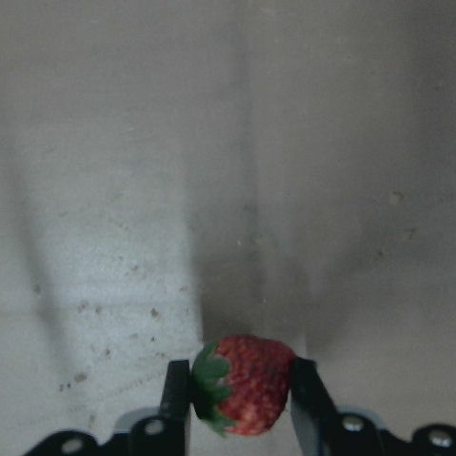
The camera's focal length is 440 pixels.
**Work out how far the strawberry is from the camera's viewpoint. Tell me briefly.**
Roughly 5.8 in from the viewpoint.

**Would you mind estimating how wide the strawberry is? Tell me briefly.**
Approximately 1.3 in.

